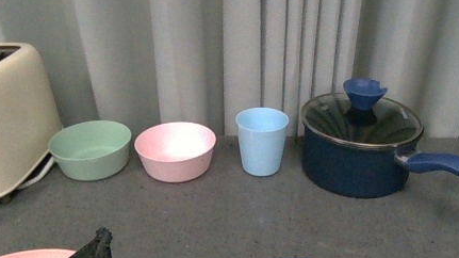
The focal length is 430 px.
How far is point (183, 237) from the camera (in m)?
0.506
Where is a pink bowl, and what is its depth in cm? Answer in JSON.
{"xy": [175, 151], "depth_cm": 65.7}
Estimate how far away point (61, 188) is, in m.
0.586
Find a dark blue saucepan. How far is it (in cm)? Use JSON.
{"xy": [361, 135], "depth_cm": 54.7}
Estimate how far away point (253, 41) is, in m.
0.635
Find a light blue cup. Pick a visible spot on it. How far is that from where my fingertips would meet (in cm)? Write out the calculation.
Where the fingertips would meet: at (282, 249), depth ≈ 10.0 cm
Light blue cup: at (255, 148), depth ≈ 59.1 cm
Ahead = object depth - fingertip depth = 59.1 - 10.0 = 49.1 cm
Right of the fingertips ≈ 0.0 cm
Down from the fingertips ≈ -3.1 cm
Straight-line distance = √(ahead² + right² + down²) = √(49.1² + 0.0² + (-3.1)²) = 49.2 cm
